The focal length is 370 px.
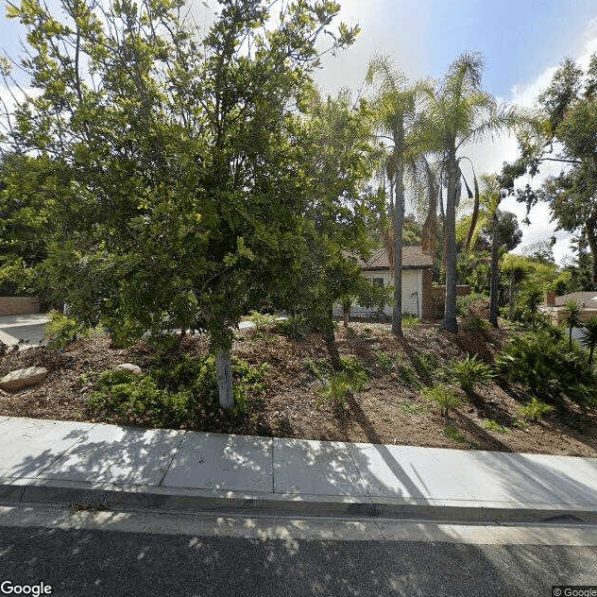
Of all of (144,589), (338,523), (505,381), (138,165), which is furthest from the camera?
(505,381)

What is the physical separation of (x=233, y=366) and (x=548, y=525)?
513 cm

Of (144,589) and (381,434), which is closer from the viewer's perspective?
(144,589)

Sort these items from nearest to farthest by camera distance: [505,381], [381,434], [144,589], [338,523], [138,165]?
[144,589] < [338,523] < [138,165] < [381,434] < [505,381]

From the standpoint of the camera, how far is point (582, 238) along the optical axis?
1987 centimetres

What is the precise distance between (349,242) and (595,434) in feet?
19.3

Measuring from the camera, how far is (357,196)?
510 centimetres

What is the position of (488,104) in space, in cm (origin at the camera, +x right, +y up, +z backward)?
(580, 591, -1119)

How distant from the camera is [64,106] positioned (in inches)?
171

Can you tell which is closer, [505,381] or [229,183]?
[229,183]

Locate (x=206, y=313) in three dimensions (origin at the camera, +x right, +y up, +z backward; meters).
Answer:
(-1.21, -0.19, -4.83)

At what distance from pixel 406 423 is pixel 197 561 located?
4.16 m

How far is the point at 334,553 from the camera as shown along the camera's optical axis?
328cm

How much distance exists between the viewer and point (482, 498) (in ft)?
13.7

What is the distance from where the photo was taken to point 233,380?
674cm

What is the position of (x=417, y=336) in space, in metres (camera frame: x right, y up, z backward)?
(3.63, -1.16, -11.19)

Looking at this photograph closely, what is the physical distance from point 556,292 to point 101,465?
38701mm

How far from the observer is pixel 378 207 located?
5.24 m

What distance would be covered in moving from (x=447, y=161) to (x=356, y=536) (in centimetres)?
1140

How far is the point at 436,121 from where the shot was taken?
435 inches

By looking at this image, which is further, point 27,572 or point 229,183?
point 229,183

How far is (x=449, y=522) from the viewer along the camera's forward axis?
12.8 feet

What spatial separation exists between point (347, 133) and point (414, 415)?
4849 mm
